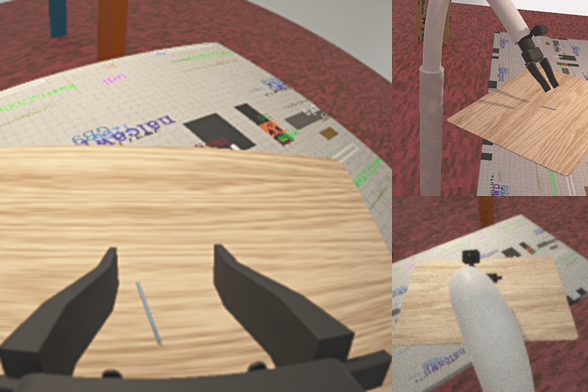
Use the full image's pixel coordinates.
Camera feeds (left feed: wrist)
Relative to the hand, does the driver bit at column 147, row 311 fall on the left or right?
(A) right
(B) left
B
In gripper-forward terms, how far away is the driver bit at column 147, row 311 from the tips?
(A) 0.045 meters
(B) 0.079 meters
A
